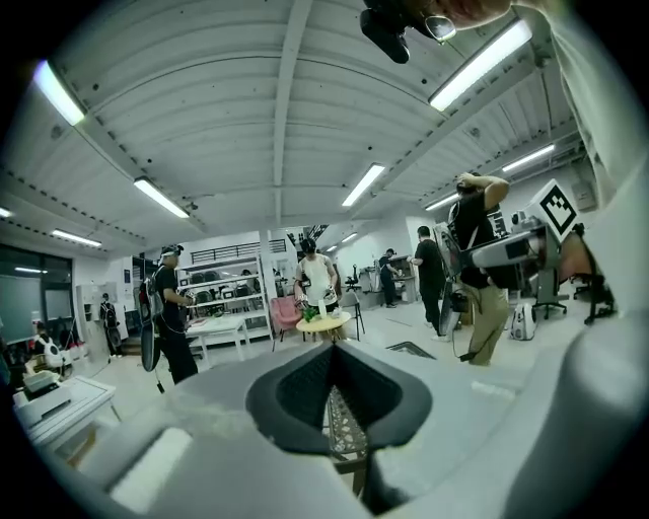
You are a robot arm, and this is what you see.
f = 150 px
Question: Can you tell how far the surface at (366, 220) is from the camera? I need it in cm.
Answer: 419.0 cm or so.

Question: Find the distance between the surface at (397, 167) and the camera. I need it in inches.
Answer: 87.6 in from the camera.

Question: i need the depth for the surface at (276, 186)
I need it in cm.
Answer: It's 212.9 cm away.

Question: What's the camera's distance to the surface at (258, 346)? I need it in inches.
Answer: Estimated at 102.5 in.

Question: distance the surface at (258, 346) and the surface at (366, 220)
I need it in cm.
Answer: ~408.0 cm

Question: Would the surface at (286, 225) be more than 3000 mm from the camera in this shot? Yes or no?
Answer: yes

